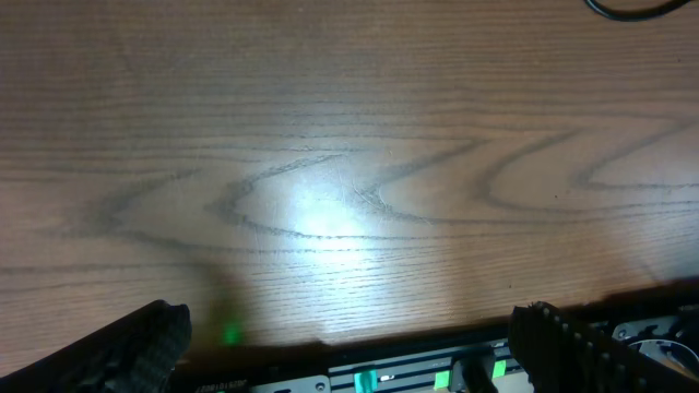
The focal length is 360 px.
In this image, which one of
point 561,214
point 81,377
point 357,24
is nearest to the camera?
point 81,377

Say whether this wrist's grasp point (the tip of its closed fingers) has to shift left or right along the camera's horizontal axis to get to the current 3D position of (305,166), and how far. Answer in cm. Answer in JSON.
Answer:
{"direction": "left", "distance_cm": 3.4}

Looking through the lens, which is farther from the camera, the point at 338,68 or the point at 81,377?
the point at 338,68

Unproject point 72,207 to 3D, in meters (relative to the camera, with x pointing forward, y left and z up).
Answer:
(0.252, 0.200, -0.008)

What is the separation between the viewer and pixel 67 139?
9.11 inches

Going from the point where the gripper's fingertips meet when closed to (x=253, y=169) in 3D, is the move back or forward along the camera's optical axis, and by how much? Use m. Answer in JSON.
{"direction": "forward", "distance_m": 0.166}

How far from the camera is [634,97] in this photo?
285 millimetres

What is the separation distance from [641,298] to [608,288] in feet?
0.176

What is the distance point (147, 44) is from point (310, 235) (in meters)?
0.173

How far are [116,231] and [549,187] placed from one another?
1.169 feet

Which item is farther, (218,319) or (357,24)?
(218,319)

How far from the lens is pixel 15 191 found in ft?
0.789

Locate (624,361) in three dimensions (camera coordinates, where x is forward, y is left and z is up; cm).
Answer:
(6.4, -4.9, -3.0)

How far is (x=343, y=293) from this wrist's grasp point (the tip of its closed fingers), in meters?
0.236

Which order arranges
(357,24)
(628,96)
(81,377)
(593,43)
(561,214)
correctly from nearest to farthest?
(81,377) < (357,24) < (593,43) < (628,96) < (561,214)

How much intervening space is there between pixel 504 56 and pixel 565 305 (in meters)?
0.282

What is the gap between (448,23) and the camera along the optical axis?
0.782 ft

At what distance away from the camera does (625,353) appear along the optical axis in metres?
0.066

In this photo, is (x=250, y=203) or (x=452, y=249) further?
(x=452, y=249)

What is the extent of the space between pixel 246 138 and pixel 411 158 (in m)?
0.124

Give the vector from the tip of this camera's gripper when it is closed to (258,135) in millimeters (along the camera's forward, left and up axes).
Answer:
(155, 65, 77)

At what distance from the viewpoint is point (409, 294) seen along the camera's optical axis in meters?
0.339

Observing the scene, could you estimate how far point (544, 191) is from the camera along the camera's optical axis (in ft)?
1.021

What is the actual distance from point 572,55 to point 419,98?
0.394 feet

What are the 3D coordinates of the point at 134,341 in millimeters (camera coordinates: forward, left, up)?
(77, 48, -32)

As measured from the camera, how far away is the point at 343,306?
33.2 cm

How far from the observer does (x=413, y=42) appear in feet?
0.788
